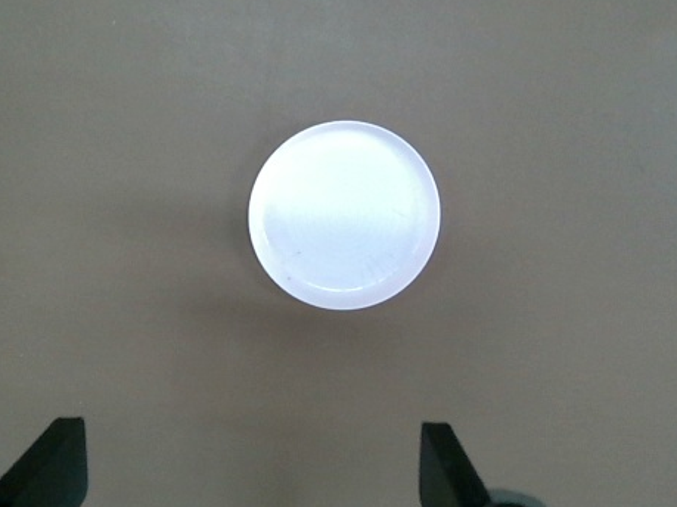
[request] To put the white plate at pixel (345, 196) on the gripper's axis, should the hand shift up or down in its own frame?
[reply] up
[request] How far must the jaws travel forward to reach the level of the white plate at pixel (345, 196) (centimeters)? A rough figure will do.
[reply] 40
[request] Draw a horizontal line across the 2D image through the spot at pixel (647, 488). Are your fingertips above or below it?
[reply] above
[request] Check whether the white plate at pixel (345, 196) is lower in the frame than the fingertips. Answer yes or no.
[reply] no
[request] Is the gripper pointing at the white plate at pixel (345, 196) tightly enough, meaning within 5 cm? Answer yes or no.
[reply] no
